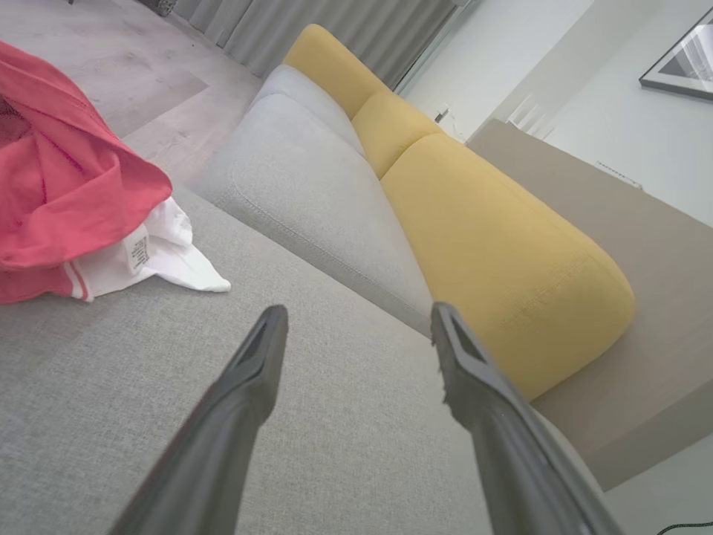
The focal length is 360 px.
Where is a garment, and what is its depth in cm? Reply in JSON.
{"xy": [18, 188], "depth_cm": 19.4}
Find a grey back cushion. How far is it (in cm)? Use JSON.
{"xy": [288, 179], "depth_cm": 71.7}
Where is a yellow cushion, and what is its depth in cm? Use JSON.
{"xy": [529, 279], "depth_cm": 76.4}
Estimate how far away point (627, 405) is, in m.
0.79
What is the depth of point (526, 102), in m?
1.81
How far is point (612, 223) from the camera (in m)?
1.03
